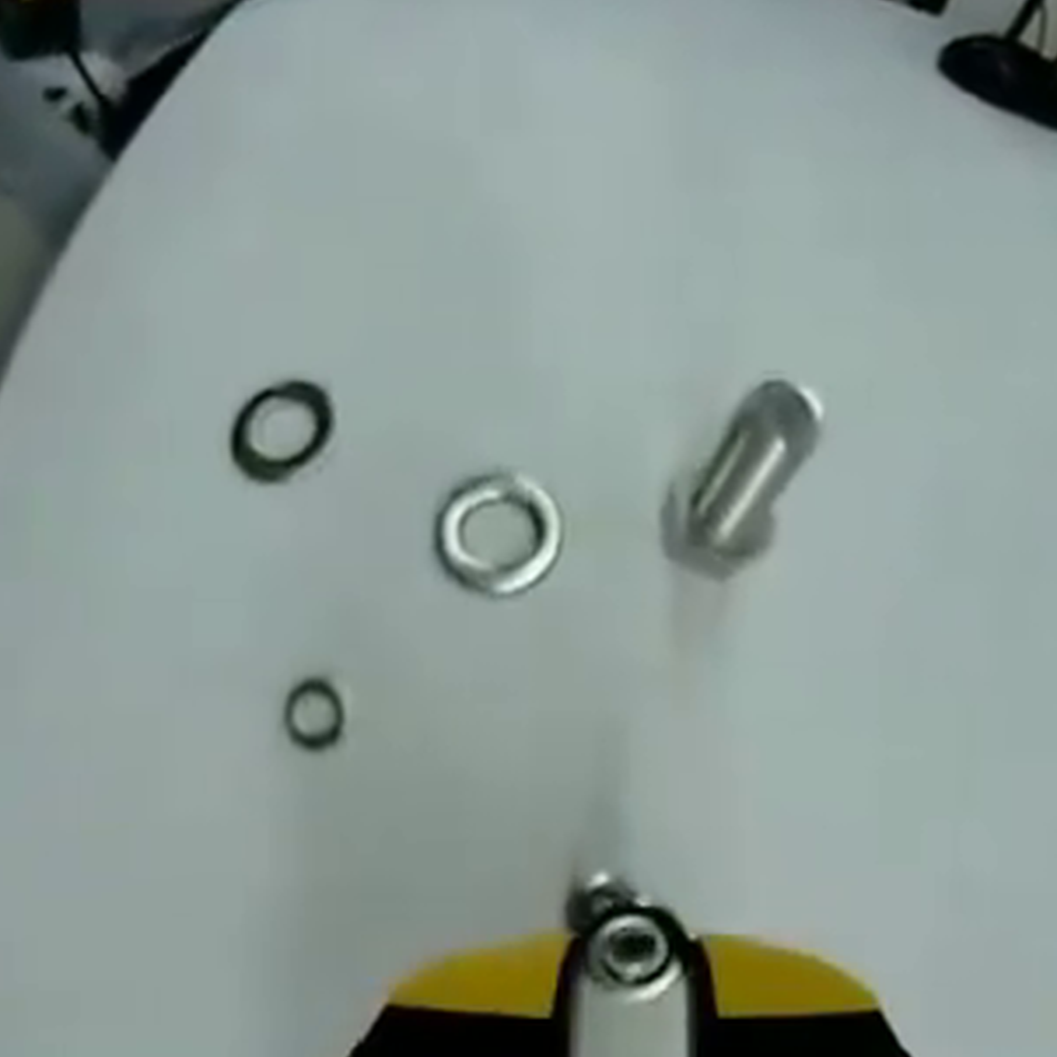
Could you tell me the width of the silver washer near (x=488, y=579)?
0.034 m
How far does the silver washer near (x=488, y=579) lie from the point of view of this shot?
0.200 m
